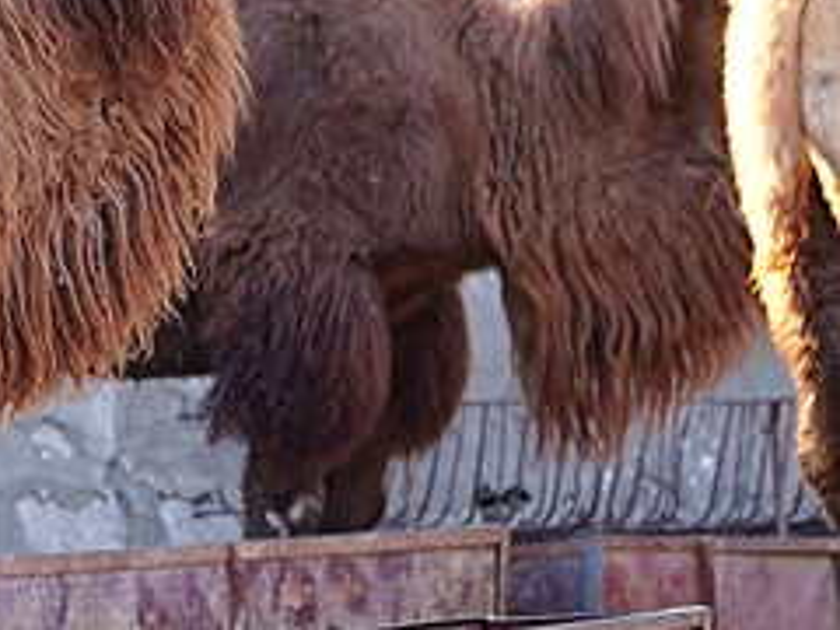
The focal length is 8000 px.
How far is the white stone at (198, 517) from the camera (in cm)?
2072.9
